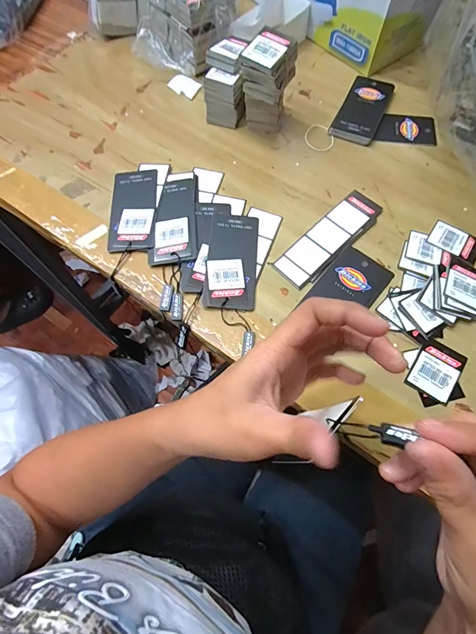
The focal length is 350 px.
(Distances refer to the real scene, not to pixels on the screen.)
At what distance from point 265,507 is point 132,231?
382 millimetres

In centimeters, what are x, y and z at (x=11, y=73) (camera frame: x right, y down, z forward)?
(-31.9, -34.4, 48.9)

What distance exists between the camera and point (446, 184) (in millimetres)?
389

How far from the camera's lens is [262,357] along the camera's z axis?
17.5 cm

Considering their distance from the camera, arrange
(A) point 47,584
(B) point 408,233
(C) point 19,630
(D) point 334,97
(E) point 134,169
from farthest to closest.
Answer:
(D) point 334,97
(E) point 134,169
(B) point 408,233
(A) point 47,584
(C) point 19,630

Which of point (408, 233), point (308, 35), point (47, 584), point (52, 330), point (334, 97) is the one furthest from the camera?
point (52, 330)

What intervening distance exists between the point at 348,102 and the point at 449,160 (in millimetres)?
142

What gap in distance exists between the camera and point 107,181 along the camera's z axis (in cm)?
39.4

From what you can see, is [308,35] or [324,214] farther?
[308,35]

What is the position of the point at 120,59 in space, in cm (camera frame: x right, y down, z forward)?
(-16.5, -35.9, 48.4)

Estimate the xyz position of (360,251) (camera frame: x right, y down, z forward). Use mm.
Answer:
(124, -67, 352)

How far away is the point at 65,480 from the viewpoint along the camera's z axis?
248 mm

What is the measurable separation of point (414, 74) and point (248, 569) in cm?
61.5

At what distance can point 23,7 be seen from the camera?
0.53 meters

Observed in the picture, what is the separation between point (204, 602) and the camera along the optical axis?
0.841 ft

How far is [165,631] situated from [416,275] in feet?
1.13

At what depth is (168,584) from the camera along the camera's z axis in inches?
9.91

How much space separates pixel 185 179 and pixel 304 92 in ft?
0.70

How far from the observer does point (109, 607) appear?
0.670ft

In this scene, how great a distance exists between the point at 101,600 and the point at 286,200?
371 mm

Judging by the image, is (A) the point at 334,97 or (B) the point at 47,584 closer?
(B) the point at 47,584

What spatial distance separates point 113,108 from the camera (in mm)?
445

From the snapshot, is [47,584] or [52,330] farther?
[52,330]
